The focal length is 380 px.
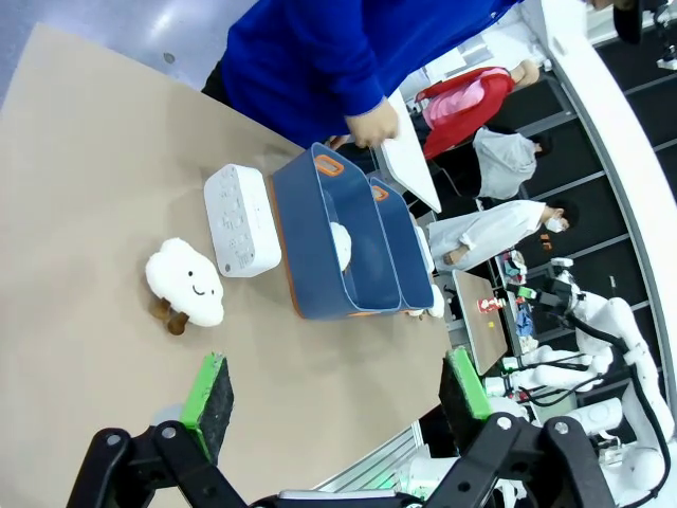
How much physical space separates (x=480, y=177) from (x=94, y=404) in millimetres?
3368

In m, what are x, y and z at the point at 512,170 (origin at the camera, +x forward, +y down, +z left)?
(3.005, -0.762, -1.496)

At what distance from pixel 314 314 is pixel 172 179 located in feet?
0.909

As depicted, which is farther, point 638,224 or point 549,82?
point 549,82

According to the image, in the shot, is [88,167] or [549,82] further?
[549,82]

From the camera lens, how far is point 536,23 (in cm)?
333.6

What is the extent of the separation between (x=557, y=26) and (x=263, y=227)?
15.120 feet

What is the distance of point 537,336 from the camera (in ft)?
14.574

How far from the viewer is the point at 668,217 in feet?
10.421

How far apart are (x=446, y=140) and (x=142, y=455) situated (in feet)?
8.875

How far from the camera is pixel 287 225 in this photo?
0.593 m

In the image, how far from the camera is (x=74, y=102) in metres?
0.336

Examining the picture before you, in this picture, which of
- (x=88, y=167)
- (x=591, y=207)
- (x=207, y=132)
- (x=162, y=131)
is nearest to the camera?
(x=88, y=167)

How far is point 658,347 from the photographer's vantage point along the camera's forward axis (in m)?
3.296

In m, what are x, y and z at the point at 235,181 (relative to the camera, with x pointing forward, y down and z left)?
(0.448, -0.095, 0.125)

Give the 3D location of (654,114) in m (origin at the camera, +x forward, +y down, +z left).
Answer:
(3.201, -1.727, -3.770)

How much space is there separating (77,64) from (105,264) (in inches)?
10.08

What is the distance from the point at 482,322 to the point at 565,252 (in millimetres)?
2639

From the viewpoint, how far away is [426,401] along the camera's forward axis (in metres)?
0.871

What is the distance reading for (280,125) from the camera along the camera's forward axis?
74.7 centimetres

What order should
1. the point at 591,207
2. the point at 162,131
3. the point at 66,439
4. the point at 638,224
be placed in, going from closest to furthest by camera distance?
the point at 66,439, the point at 162,131, the point at 638,224, the point at 591,207

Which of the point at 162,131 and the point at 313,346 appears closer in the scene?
the point at 162,131

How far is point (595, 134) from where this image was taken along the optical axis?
366.3 centimetres
